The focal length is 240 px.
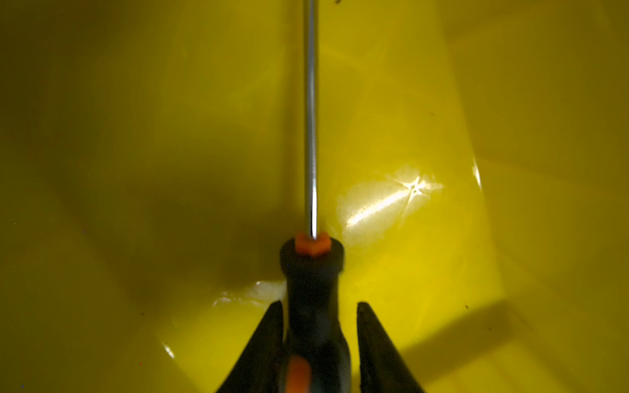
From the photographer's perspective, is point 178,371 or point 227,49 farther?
point 178,371

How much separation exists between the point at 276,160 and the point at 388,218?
56 mm

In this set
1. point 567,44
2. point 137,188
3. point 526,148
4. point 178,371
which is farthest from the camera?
point 178,371

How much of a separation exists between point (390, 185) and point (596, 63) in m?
0.07

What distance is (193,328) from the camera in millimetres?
118

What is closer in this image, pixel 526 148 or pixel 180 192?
pixel 526 148

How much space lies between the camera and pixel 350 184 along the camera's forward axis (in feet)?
0.34

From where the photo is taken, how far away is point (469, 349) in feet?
0.45

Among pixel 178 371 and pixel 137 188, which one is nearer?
pixel 137 188

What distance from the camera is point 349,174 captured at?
4.07 inches

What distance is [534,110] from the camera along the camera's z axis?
0.07m

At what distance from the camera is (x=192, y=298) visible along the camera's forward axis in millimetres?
114

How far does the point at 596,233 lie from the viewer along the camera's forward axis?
0.223ft

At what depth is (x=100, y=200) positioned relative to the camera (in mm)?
97

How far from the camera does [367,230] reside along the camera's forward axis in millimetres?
112

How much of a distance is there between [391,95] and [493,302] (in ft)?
0.38

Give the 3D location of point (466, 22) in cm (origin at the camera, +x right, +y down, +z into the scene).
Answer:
(4.9, -5.3, 7.4)

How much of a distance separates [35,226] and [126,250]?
0.089ft

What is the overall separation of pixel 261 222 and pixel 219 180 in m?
0.02

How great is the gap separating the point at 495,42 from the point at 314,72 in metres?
0.06

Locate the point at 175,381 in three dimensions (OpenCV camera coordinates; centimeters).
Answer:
(-6.2, 7.7, 11.6)

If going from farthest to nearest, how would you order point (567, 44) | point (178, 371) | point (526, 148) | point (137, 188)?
point (178, 371), point (137, 188), point (526, 148), point (567, 44)

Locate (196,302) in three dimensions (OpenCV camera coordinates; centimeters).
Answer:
(-5.3, 4.4, 11.5)
